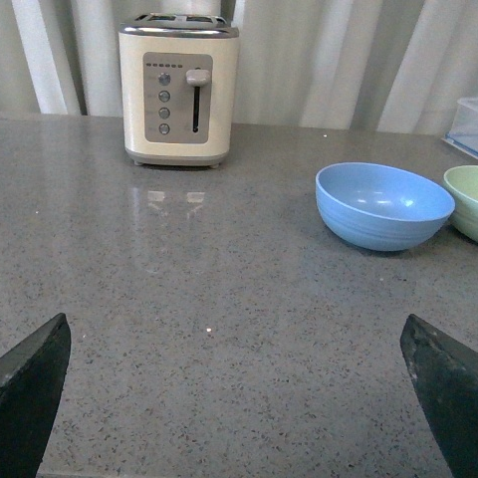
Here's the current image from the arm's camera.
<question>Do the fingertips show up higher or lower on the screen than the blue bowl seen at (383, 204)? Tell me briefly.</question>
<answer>In the picture, the fingertips appear lower than the blue bowl seen at (383, 204).</answer>
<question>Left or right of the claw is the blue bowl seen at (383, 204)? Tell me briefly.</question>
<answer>Right, I think.</answer>
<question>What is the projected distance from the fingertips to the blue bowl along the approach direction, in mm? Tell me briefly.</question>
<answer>The blue bowl: 345 mm.</answer>
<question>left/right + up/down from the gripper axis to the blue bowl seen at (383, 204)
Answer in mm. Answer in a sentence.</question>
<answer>Shift 212 mm right and 120 mm down.</answer>
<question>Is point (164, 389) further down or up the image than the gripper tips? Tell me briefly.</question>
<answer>Point (164, 389) is further down in the image.</answer>
